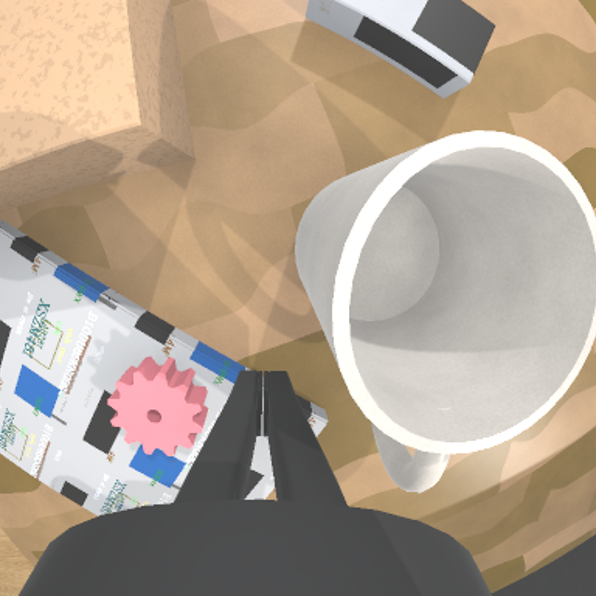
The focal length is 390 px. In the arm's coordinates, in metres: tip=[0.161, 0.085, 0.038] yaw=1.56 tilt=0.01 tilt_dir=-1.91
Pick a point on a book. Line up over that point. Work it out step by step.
Book: at (65, 373)
Where the gripper would land: (263, 375)
Gap right in the image ≈ -0.092 m
Gap up in the image ≈ 0.001 m
Image right, in the arm's axes = (cos(yaw), sin(yaw)) = (cos(1.56), sin(1.56)) = (0.011, 1.000)
Image up, in the arm's axes = (-sin(yaw), cos(yaw)) = (-1.000, 0.011)
Move = gap right × image right + gap up × image up = -0.092 × (0.011, 1.000) + 0.001 × (-1.000, 0.011) = (-0.002, -0.092) m
New position = tip + move = (0.161, 0.085) + (-0.002, -0.092) = (0.159, -0.007) m
Length of the move = √((-0.002)² + (-0.092)²) = 0.092 m
Already lined up (within 0.02 m)? 0.092 ≥ 0.02, so no
